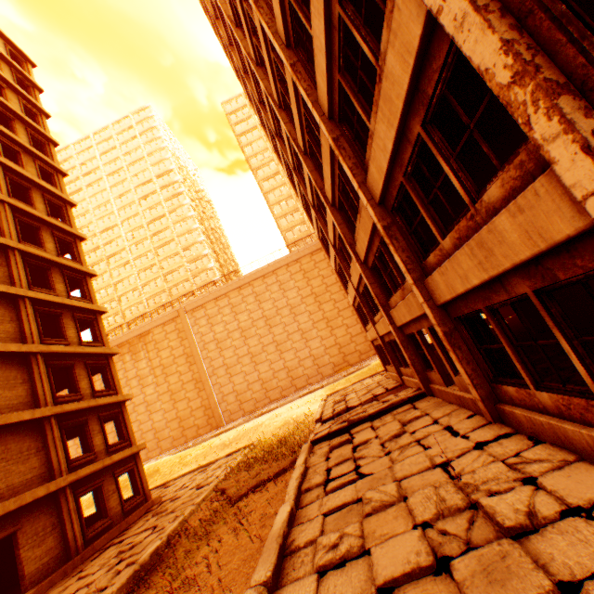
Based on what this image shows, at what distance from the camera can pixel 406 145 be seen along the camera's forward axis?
213 inches

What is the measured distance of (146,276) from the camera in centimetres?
5825

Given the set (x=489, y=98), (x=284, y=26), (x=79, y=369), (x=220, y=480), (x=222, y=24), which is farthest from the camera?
(x=222, y=24)

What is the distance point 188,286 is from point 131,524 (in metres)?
45.8

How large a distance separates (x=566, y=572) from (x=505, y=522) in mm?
752

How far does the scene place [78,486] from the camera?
44.8 ft

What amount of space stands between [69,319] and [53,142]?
1591 centimetres

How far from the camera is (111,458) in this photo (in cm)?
1553

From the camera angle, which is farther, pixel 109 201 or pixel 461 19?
pixel 109 201

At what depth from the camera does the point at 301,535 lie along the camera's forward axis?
548 centimetres

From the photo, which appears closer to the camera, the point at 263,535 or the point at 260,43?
the point at 263,535

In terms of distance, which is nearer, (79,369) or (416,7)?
(416,7)

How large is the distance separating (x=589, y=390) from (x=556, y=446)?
1.34 m

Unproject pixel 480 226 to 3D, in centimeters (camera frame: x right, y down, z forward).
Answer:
(276, -105, 446)

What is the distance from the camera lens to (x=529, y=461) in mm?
4633

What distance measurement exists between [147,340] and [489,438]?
158 feet

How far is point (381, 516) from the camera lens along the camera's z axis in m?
4.94

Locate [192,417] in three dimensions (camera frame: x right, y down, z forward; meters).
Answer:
(-14.86, 17.11, 42.28)

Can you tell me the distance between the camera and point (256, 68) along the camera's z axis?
50.9ft

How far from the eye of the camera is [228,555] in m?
7.13

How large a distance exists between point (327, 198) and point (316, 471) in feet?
35.3

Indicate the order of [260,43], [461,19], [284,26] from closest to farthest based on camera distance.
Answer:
[461,19] → [284,26] → [260,43]

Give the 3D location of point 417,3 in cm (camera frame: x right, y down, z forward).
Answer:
(143, -349, 353)
